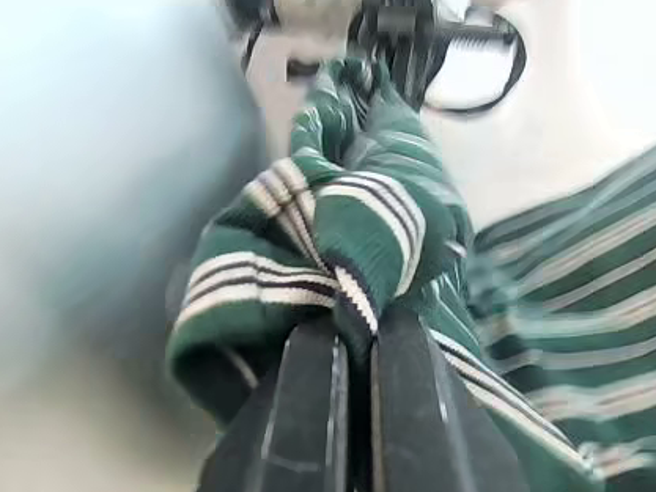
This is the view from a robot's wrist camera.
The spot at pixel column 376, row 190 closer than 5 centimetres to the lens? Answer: No
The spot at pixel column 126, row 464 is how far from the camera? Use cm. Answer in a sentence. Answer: The photo places the spot at pixel column 126, row 464 at a depth of 17.3 centimetres.
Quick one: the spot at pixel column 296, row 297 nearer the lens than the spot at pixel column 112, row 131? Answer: Yes
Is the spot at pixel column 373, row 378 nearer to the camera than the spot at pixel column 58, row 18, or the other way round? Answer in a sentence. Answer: Of the spot at pixel column 58, row 18 and the spot at pixel column 373, row 378, the lower depth value goes to the spot at pixel column 373, row 378.
